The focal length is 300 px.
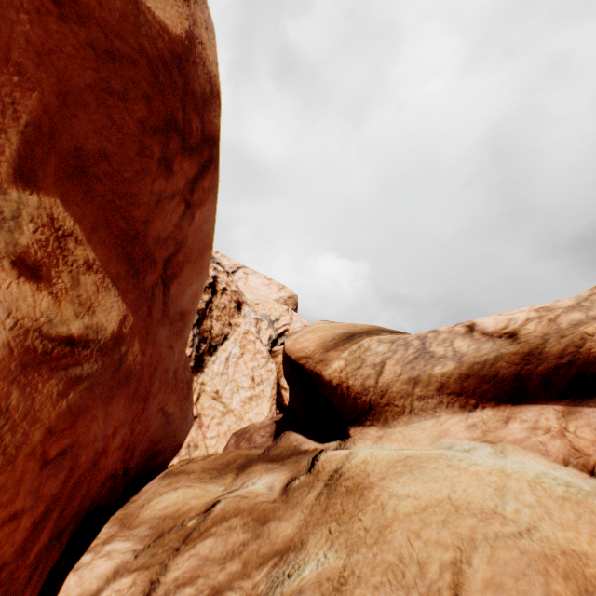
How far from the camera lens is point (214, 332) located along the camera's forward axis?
29.9m

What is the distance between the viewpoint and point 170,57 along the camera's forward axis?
407 centimetres

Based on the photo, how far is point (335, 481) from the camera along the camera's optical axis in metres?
3.68

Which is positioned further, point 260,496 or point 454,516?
point 260,496

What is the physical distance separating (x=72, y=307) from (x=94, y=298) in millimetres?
348

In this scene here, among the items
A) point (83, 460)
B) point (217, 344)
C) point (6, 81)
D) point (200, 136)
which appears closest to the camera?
point (6, 81)

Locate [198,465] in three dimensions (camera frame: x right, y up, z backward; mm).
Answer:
(-1734, -2923, -5211)

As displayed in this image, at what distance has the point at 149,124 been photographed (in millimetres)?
3996

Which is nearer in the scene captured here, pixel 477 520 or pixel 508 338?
pixel 477 520

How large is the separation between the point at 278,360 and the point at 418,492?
3428 centimetres

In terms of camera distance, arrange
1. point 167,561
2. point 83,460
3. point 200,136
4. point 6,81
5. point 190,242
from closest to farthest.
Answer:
point 6,81
point 167,561
point 83,460
point 200,136
point 190,242

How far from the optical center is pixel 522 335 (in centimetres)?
411

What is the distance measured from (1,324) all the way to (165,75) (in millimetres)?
3669

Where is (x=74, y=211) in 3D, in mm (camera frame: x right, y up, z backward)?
(-2456, 945, -3268)

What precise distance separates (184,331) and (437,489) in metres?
6.02

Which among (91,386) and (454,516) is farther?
(91,386)

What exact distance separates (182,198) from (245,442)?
6.27 metres

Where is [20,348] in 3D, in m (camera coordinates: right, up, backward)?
(-2.38, -0.44, -2.56)

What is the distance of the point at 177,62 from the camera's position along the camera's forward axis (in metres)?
4.21

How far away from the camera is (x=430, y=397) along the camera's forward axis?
14.8 ft

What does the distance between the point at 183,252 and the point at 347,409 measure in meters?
4.27

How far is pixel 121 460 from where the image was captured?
4891 millimetres

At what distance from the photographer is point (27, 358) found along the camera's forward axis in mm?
2631
